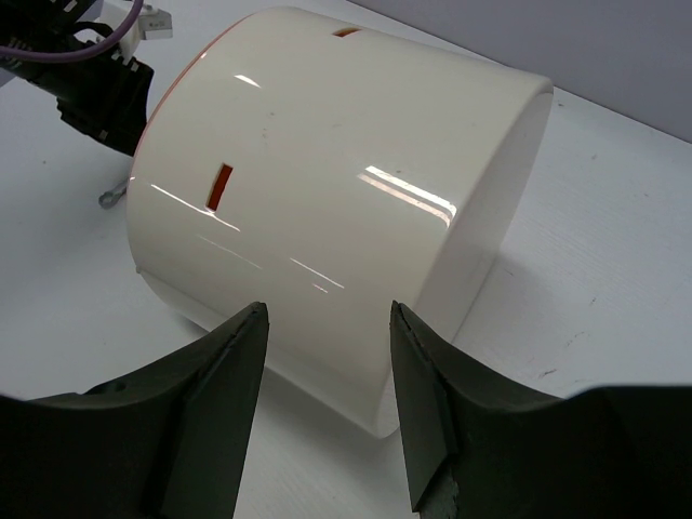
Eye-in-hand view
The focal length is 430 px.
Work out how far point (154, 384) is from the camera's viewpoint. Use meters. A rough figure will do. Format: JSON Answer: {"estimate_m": 0.08}
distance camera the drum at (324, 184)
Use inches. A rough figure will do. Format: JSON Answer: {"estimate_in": 7}
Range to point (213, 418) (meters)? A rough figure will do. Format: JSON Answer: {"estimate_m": 0.09}
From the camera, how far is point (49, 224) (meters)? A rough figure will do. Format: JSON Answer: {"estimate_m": 0.55}
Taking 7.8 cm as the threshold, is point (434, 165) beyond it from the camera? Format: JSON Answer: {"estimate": true}
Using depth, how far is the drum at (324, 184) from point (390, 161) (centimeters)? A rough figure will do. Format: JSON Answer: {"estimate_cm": 3}
